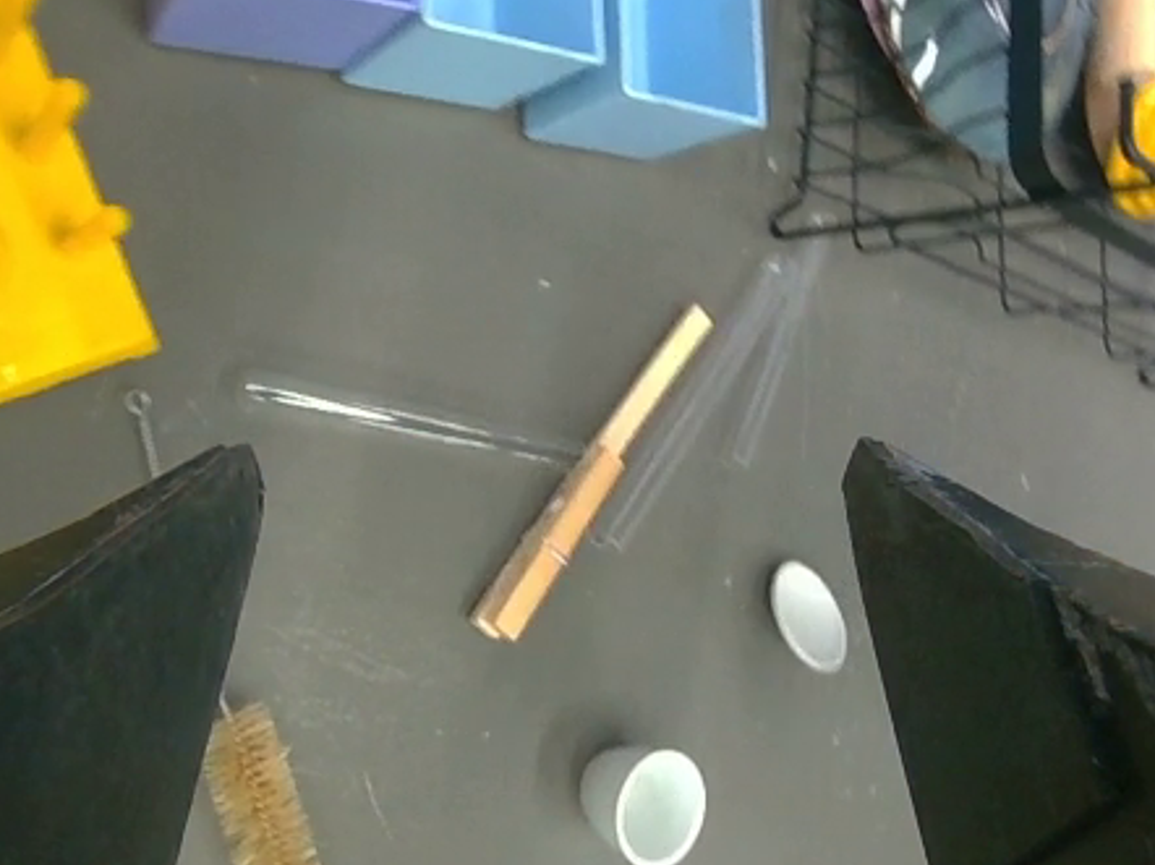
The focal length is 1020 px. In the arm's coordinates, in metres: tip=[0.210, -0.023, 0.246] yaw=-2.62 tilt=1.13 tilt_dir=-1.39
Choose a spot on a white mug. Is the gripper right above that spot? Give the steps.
White mug: at (641, 793)
Going straight down, the gripper lands at: (151, 483)
Offset right in the image ≈ 0.190 m
Offset up in the image ≈ -0.122 m
Image right, in the arm's axes = (cos(yaw), sin(yaw)) = (cos(-2.62), sin(-2.62)) = (-0.867, -0.498)
Image up, in the arm's axes = (-sin(yaw), cos(yaw)) = (0.498, -0.867)
Move = offset right * image right + offset up * image up = 0.190 * (-0.867, -0.498) + (-0.122) * (0.498, -0.867) = (-0.225, 0.011) m
New position = tip + move = (0.210, -0.023) + (-0.225, 0.011) = (-0.015, -0.012) m
Length of the move = sqrt((-0.225)^2 + 0.011^2) = 0.225 m
Lined up (within 0.02 m)? 0.225 >= 0.02, so no
